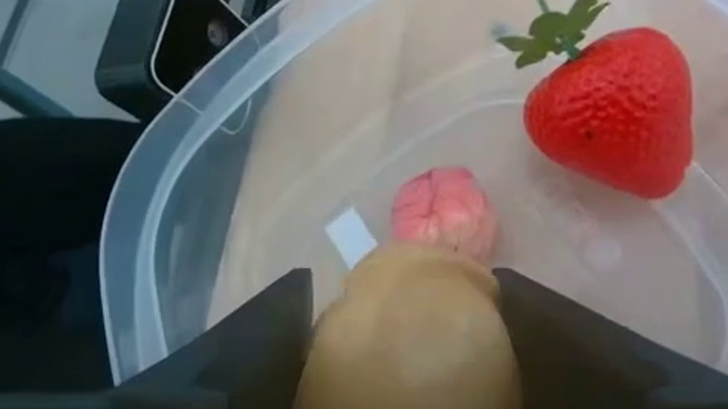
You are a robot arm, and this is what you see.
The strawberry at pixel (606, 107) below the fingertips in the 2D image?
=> no
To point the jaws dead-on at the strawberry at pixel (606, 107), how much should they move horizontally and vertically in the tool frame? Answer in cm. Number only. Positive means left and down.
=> (-4.5, -3.6)
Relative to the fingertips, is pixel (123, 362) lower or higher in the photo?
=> lower
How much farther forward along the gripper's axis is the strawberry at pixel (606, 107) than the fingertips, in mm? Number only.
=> 16
